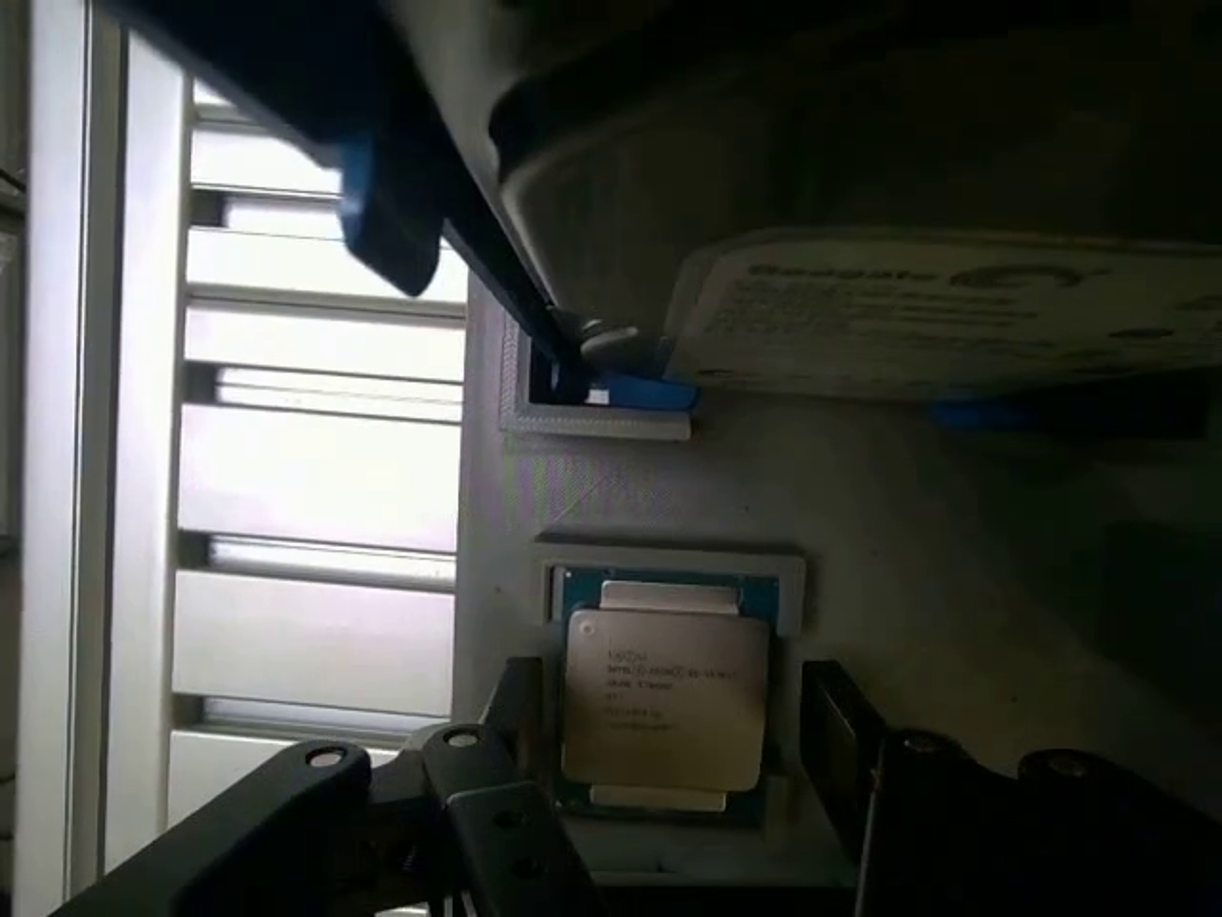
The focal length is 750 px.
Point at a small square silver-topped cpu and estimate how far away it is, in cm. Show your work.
Pixel: (663, 688)
Opposite edges: (563, 694), (764, 705)
Apparent span = sqrt((764 - 563)**2 + (705 - 694)**2) = 201 px
True span ~ 4.1 cm
Depth = focal length * true span / apparent span = 750 * 4.1 / 201 = 15.3 cm
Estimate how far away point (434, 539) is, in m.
0.17
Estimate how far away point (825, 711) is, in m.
0.13
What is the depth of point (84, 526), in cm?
17.6
